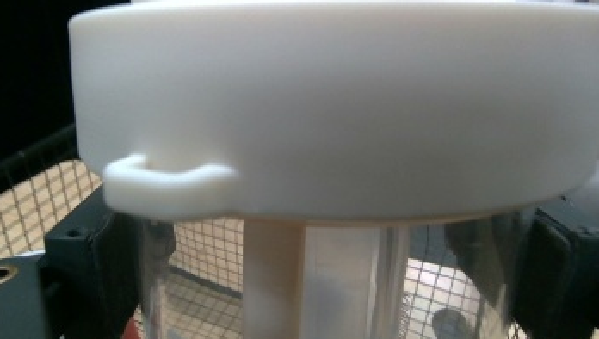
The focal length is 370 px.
<question>The surface at (40, 69) — depth (cm)?</question>
<answer>75.1 cm</answer>
<question>Looking at this photo, what's the depth of the surface at (55, 203) (cm)?</question>
<answer>46.0 cm</answer>
<question>Need depth of the surface at (4, 50) from the camera. Give it in cm.</question>
<answer>67.5 cm</answer>
<question>The surface at (45, 24) is less than 60 cm from camera, true? Write 1 for yes and 0 for no.</question>
<answer>0</answer>
